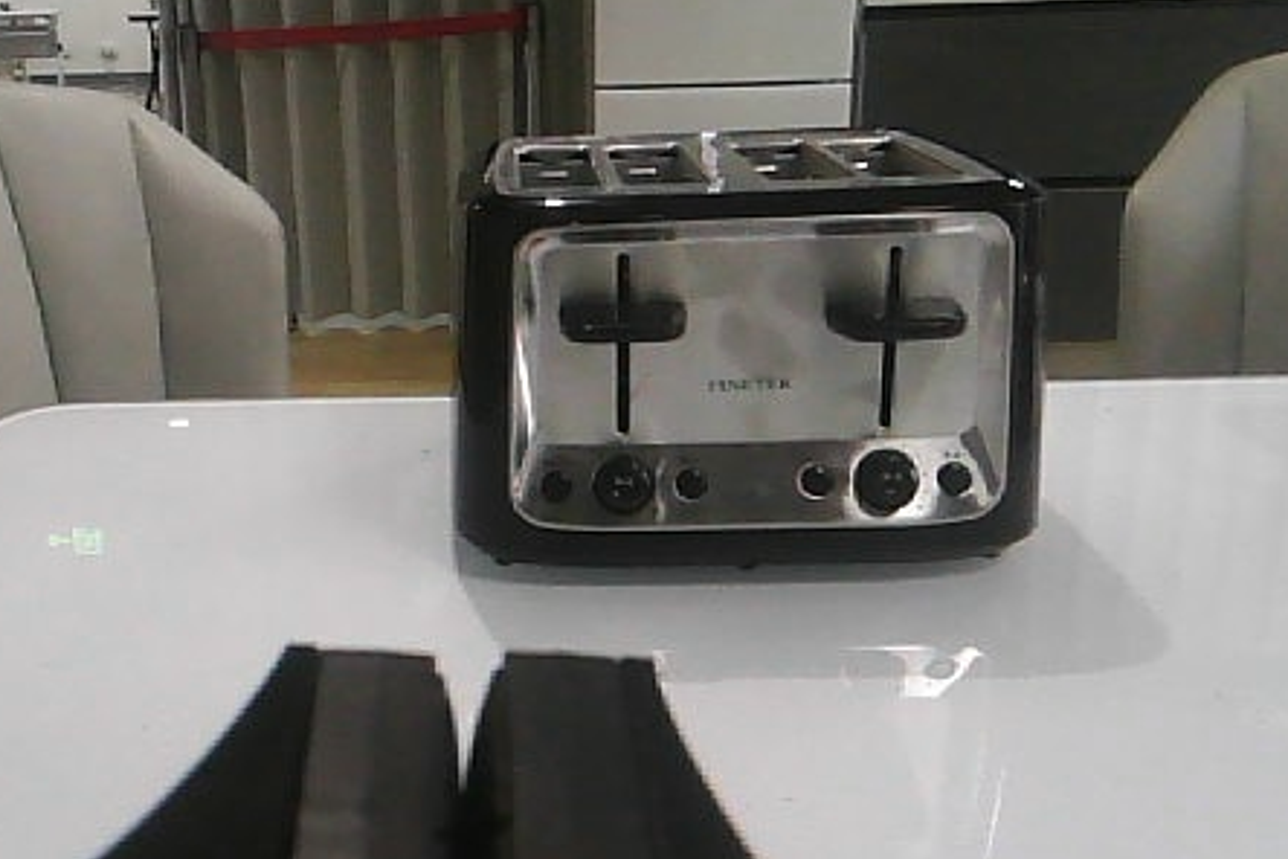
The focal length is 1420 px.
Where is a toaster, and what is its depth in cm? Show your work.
Position in the image: (752, 349)
Opposite edges: (459, 348), (1037, 348)
Size in the image = 1037 - 459 = 578 px
True size ≈ 24.8 cm
Distance = focal length × true size / size in the image = 1420 × 24.8 / 578 = 60.9 cm
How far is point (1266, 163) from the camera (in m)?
1.736
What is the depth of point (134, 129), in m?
1.638
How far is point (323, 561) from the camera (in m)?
0.675
